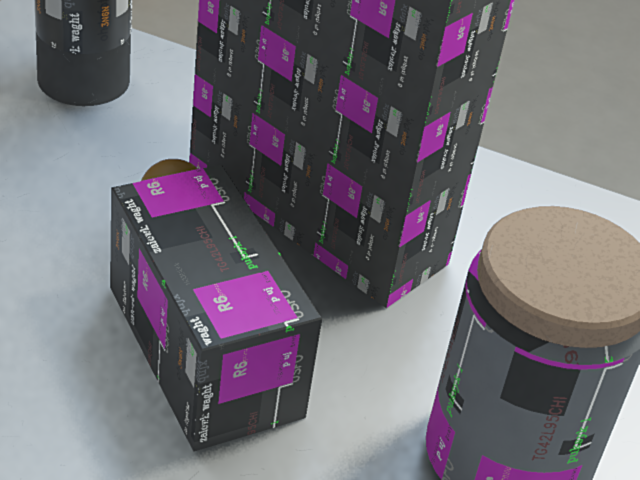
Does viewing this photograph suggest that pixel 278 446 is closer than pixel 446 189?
Yes

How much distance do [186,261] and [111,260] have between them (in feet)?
0.268

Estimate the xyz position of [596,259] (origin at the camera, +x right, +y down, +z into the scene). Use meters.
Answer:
(0.121, 0.009, 0.569)

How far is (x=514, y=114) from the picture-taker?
99.18 inches

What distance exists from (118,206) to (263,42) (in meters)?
0.120

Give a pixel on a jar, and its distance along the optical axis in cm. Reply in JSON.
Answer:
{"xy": [539, 350], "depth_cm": 54.9}

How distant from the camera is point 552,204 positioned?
811 millimetres

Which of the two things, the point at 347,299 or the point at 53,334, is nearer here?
the point at 53,334

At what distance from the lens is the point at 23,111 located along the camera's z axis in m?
0.820

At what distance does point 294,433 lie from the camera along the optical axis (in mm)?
650

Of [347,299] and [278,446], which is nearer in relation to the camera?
[278,446]

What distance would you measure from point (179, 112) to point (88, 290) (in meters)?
0.173

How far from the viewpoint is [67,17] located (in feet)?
2.584

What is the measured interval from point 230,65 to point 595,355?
28.3cm

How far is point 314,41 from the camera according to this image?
669 mm

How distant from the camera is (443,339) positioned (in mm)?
712

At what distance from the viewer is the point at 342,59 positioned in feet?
2.167

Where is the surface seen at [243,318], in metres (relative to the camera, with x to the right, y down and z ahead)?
(-0.035, 0.036, 0.604)
